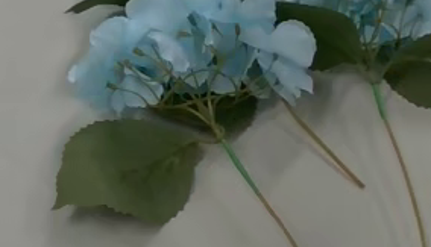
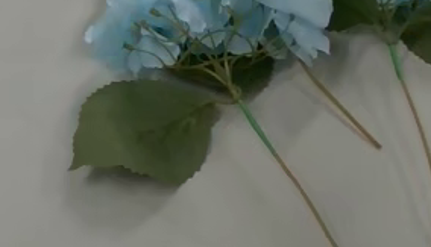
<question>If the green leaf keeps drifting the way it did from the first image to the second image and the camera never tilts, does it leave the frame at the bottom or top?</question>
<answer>top</answer>
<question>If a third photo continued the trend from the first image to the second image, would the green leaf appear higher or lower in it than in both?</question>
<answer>higher</answer>
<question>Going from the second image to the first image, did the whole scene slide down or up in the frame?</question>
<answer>down</answer>
